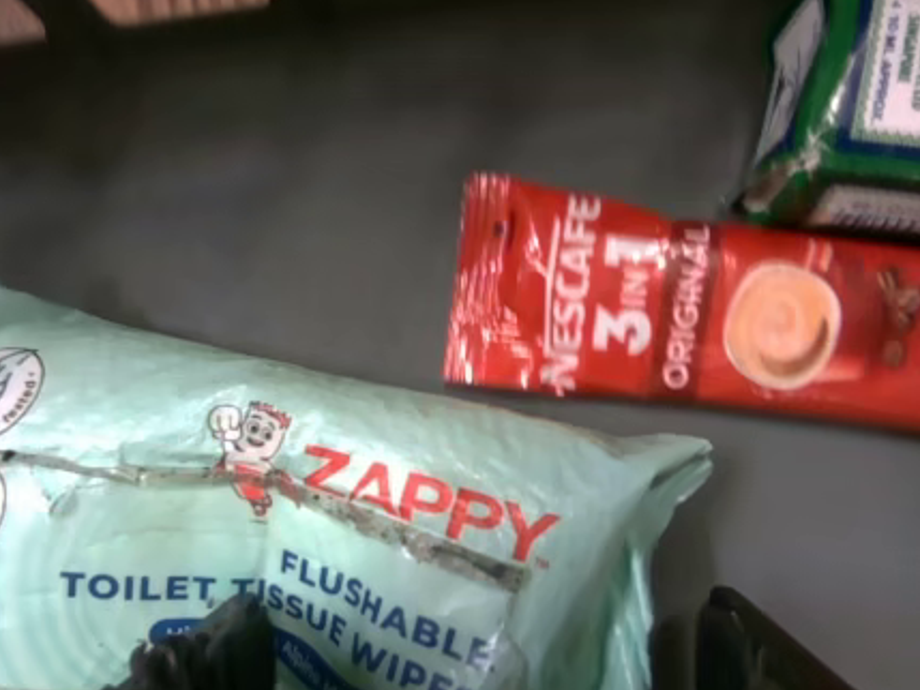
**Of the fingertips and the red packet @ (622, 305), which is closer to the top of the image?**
the red packet @ (622, 305)

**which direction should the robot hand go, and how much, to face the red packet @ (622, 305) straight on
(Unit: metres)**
right: 0.022; up: 0.036

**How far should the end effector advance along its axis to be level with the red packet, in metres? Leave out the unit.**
0.031

